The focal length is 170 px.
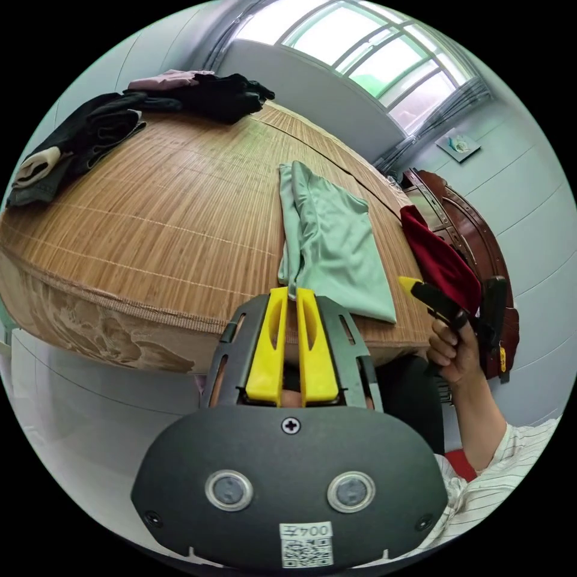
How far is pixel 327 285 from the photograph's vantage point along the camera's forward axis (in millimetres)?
289

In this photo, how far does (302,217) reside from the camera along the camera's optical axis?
0.996 feet

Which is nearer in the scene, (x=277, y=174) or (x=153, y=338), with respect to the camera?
(x=153, y=338)

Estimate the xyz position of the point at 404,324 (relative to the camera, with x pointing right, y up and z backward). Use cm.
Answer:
(34.1, -9.2, -43.6)

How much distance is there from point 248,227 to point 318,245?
0.129 m

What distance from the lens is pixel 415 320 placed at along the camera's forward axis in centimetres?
50.3

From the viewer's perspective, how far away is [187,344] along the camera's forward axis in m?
0.186

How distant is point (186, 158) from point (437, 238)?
109.9 cm

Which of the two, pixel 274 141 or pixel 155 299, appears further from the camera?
pixel 274 141

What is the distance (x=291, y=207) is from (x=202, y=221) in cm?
17.8

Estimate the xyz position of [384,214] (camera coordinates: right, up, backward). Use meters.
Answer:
(0.515, 0.433, -0.786)

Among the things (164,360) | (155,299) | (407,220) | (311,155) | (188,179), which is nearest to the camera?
(155,299)

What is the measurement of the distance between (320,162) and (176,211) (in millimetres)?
674

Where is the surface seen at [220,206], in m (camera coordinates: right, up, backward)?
(-0.122, 0.152, -0.258)

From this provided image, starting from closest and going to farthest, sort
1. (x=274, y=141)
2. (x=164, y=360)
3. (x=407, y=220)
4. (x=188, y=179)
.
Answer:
(x=164, y=360), (x=188, y=179), (x=274, y=141), (x=407, y=220)

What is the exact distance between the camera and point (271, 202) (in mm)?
328

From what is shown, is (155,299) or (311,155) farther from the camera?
(311,155)

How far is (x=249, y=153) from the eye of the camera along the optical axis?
375mm

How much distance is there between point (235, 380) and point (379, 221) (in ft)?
2.745

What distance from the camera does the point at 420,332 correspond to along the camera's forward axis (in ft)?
1.632

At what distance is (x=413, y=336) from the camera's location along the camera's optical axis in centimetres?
45.4

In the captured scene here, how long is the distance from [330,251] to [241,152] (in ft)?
1.227

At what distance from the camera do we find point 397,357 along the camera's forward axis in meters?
0.462
